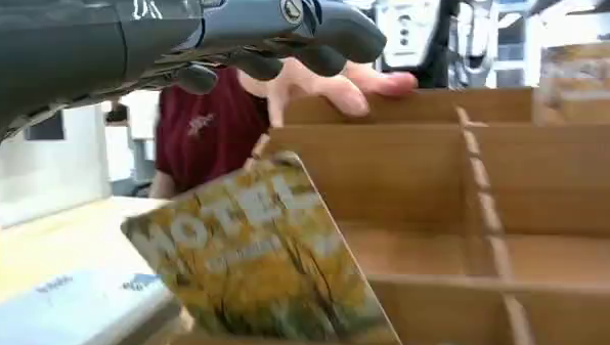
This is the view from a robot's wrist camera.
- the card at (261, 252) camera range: 109 mm
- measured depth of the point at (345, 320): 117 mm
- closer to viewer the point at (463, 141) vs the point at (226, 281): The point at (226, 281)
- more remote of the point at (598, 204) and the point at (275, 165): The point at (598, 204)
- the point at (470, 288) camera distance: 123 mm
